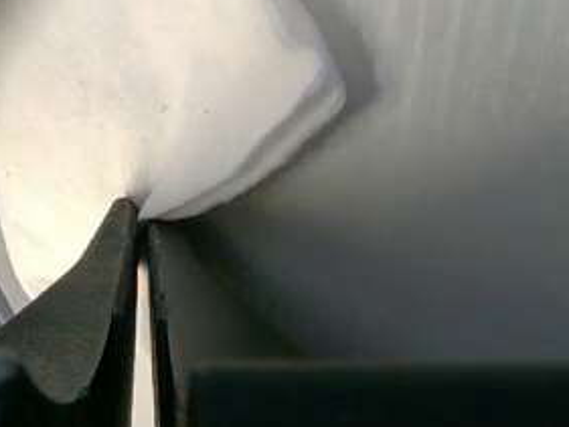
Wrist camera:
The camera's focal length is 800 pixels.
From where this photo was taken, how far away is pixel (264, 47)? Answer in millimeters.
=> Roughly 104 millimeters.
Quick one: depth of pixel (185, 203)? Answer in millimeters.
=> Approximately 130 millimeters.
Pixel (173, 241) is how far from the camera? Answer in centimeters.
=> Approximately 12.5 centimeters.
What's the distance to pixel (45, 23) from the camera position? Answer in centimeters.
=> Its depth is about 14.2 centimeters.
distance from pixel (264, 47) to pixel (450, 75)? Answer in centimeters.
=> roughly 2.9 centimeters
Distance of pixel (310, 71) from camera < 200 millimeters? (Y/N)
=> Y
